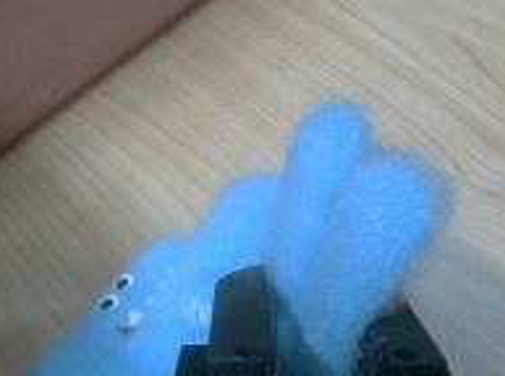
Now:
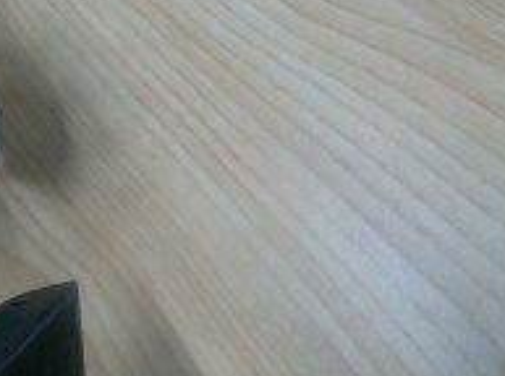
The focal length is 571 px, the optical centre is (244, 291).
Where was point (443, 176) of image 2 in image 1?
out of view
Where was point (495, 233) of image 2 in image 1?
out of view
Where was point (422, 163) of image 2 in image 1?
out of view
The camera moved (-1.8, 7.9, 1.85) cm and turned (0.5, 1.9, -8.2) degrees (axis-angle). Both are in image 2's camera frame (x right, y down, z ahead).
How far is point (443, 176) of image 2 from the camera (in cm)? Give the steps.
Same point in image 1: out of view, so can't triangulate
Estimated depth ≈ 12.9 cm
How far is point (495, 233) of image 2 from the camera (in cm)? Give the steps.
Same point in image 1: out of view, so can't triangulate
Estimated depth ≈ 12.0 cm
